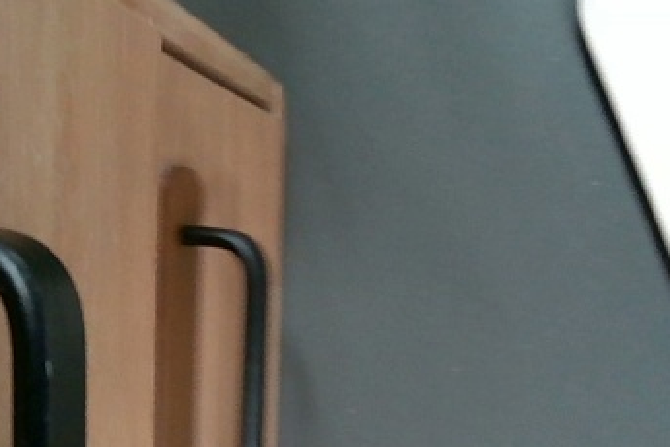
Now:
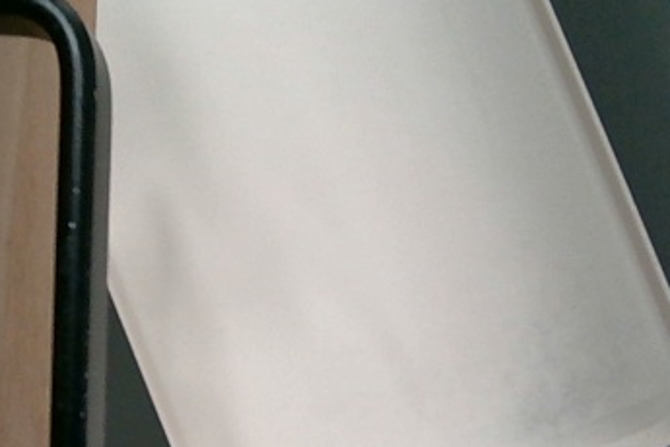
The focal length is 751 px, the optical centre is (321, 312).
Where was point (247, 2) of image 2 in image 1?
out of view
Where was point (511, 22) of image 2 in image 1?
out of view
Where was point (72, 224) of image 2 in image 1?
moved
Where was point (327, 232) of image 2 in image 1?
out of view
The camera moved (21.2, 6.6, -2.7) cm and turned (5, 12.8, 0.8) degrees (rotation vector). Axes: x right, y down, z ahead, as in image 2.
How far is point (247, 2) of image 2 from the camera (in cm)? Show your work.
In image 1: out of view, so can't triangulate
Depth ~ 40.5 cm
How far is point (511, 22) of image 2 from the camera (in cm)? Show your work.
In image 1: out of view, so can't triangulate
Depth ~ 40.2 cm
